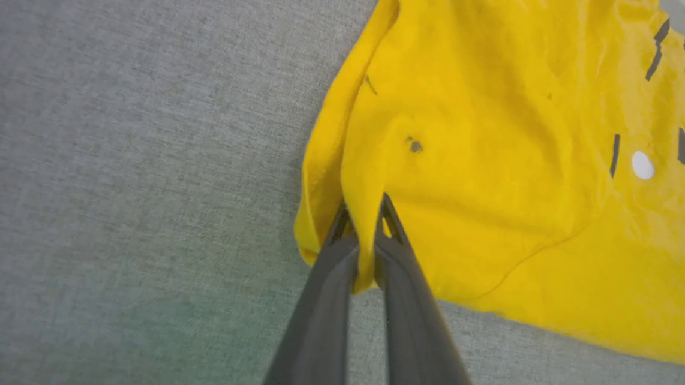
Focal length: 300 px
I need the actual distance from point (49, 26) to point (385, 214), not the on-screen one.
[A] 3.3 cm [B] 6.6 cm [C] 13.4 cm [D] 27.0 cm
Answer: [C] 13.4 cm
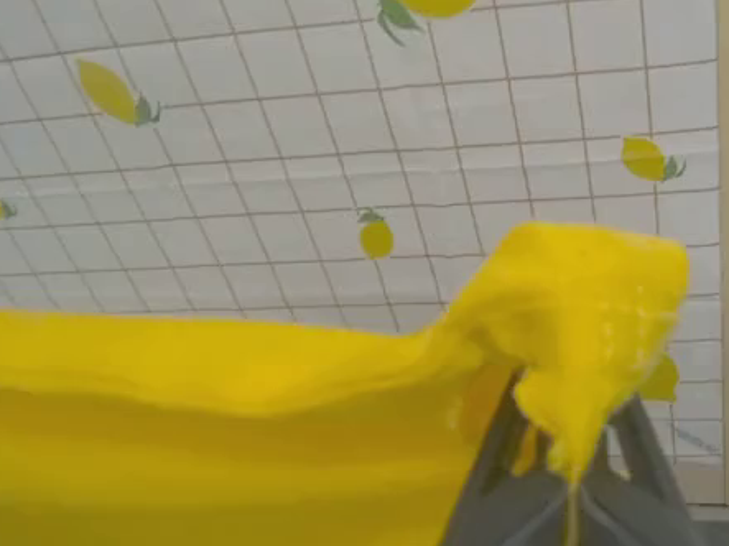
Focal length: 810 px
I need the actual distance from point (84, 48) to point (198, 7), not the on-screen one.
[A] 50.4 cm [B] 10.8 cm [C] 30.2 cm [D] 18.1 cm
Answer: [B] 10.8 cm
